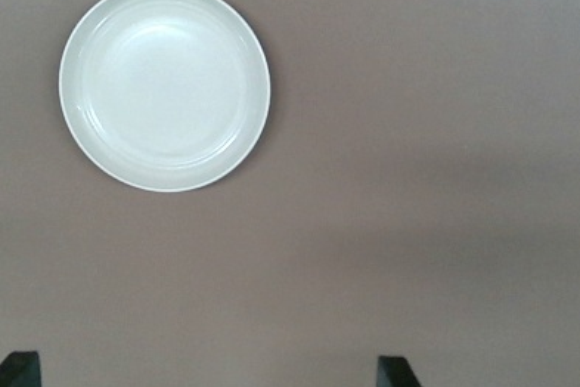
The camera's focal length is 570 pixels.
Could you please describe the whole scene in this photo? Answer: A round, pale plate with a raised rim sits near the upper left on a plain grey-brown surface. The rest of the surface is empty, with some soft shadows on the right. Two dark gripper tips poke into view along the bottom edge.
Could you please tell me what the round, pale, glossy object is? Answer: An empty plate
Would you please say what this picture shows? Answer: The picture shows an empty pale plate on a plain grey-brown surface, with the dark tips of a gripper at the bottom edge.
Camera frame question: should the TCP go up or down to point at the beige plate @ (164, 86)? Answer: up
